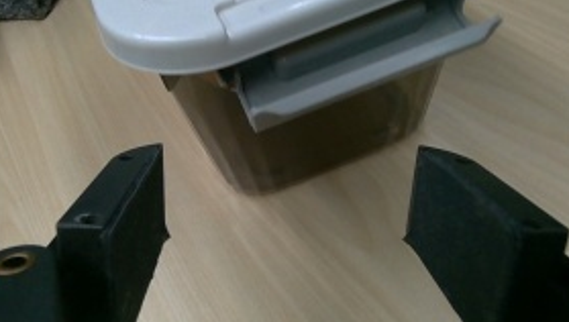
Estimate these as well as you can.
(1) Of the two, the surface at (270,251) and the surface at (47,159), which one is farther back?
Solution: surface at (47,159)
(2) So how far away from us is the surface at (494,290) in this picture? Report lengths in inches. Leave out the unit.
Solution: 3.0
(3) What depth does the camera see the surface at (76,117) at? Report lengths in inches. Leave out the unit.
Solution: 12.2
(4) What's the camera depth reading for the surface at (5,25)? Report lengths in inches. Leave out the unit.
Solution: 15.5
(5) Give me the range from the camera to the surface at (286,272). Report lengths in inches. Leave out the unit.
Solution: 8.9
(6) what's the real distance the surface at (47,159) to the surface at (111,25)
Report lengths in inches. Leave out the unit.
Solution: 7.4
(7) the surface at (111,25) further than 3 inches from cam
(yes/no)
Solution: yes
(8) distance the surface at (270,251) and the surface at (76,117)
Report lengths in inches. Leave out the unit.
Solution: 7.1
